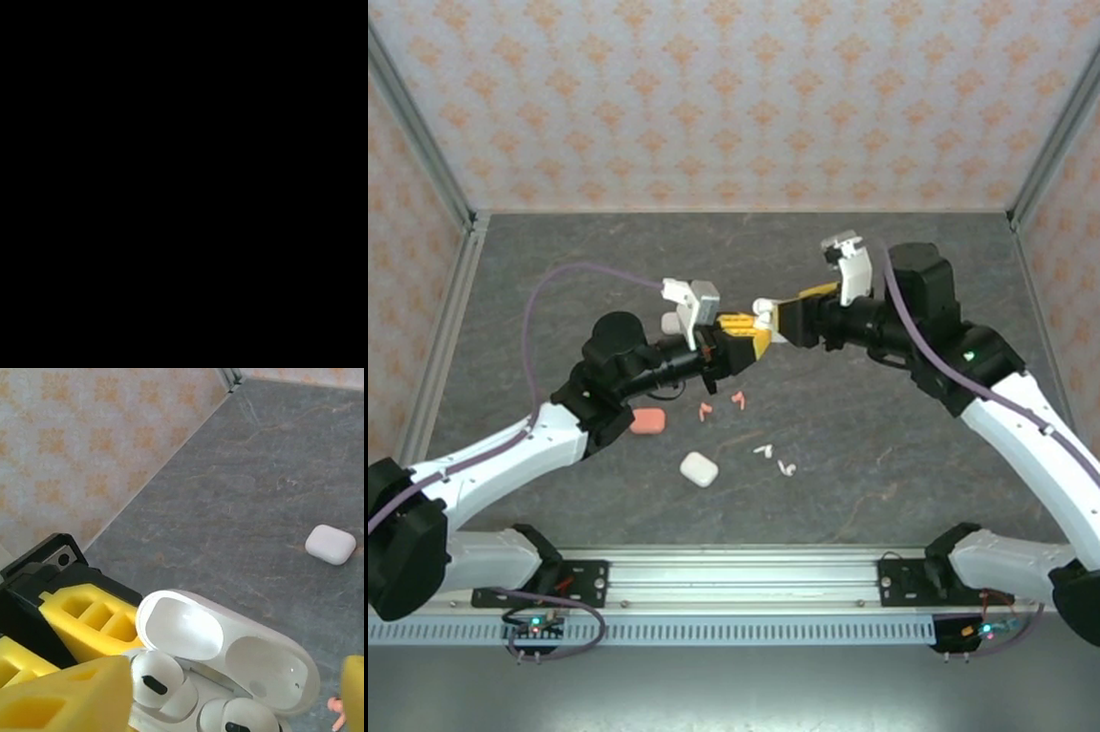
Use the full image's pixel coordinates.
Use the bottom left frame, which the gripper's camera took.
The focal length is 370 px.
Do I correct left or right to get aligned with the white charging case near x=193, y=715?
Answer: Left.
Going by the picture from the wrist, should the gripper shift up or shift down to point at the white charging case near x=193, y=715?
Answer: Down.
Say the depth of the white charging case near x=193, y=715. No need to be exact.
Answer: 0.11 metres.
